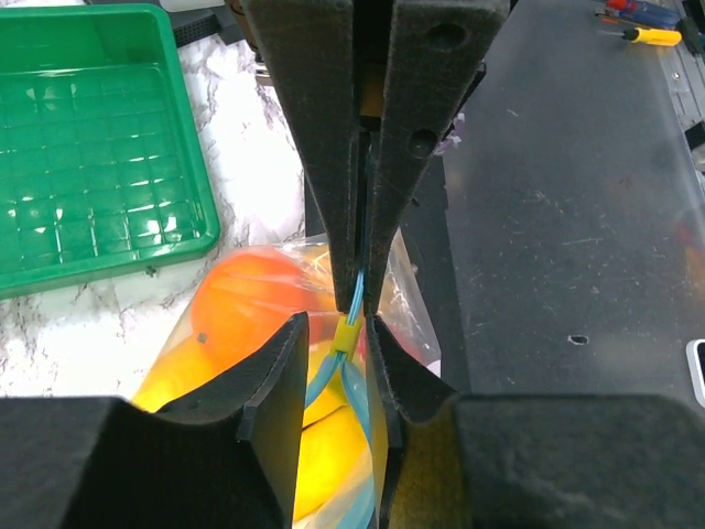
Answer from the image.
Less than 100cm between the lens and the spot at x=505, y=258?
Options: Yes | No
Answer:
Yes
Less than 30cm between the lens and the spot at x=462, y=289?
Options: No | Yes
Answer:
No
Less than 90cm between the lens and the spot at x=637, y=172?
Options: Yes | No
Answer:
Yes
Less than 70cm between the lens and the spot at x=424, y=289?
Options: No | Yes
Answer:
Yes
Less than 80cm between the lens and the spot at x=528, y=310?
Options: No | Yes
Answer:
Yes
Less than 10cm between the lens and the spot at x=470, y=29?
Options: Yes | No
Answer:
Yes
